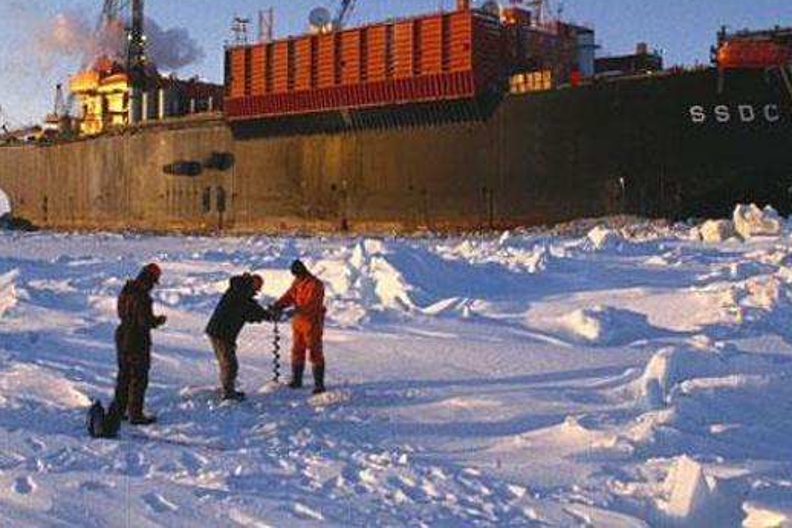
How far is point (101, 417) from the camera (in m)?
6.660
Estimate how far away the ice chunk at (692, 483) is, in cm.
464.8
